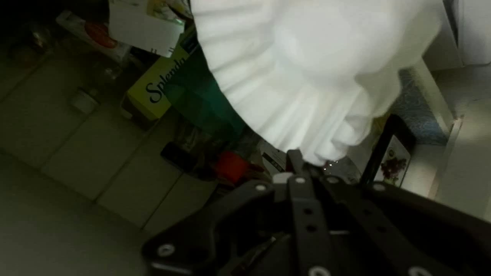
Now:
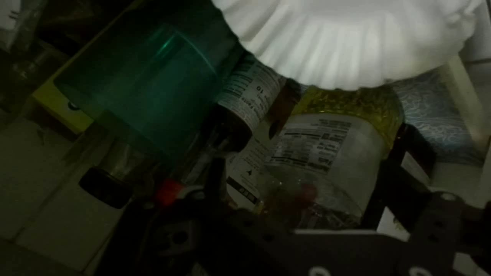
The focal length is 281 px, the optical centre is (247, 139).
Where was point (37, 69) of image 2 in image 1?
[122, 72]
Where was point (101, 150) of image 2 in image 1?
[157, 134]
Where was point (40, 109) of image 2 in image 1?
[129, 101]
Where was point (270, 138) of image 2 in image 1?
hidden
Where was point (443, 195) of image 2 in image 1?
on the gripper
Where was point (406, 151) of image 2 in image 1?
[393, 135]
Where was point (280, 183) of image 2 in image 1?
hidden
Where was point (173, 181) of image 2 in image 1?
[229, 152]
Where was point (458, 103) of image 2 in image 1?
[428, 100]
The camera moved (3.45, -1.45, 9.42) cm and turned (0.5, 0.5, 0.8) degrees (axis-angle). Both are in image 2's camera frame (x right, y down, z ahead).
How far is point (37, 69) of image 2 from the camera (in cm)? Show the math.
In image 1: (122, 72)
Lens distortion: small
Corrected for the turn = (122, 72) rotated by (-0.5, -0.5, -0.8) degrees = (118, 76)
Shift in x = 118 - 37 = 81 px
Pixels from centre = 118 - 247 = -129 px
Depth = (focal length * move right - pixels from centre * move ahead) / shift = (281 * 3.45 - (-129) * 9.42) / 81 = (969.45 - (-1215.18)) / 81 = 2184.63 / 81 = 27.0 cm
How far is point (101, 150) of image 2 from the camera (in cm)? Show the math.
In image 1: (157, 134)
Lens distortion: small
Corrected for the turn = (157, 134) rotated by (-0.5, -0.5, -0.8) degrees = (154, 138)
Shift in x = 154 - 101 = 53 px
Pixels from centre = 154 - 247 = -93 px
Depth = (focal length * move right - pixels from centre * move ahead) / shift = (281 * 3.45 - (-93) * 9.42) / 53 = (969.45 - (-876.06)) / 53 = 1845.51 / 53 = 34.8 cm
